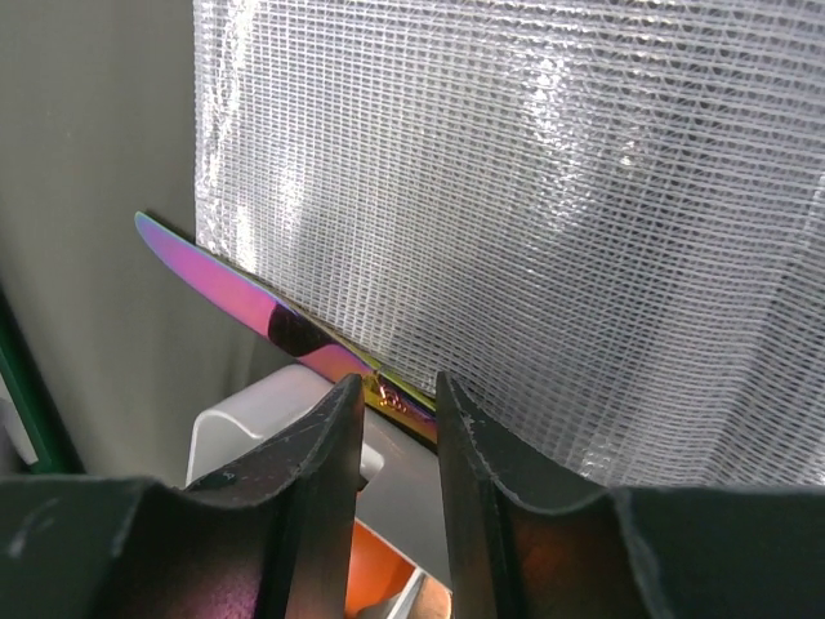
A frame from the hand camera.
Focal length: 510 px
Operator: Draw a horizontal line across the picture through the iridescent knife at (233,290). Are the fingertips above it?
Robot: no
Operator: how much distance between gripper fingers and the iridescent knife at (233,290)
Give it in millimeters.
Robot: 75 mm
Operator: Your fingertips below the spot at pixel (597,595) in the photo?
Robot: no
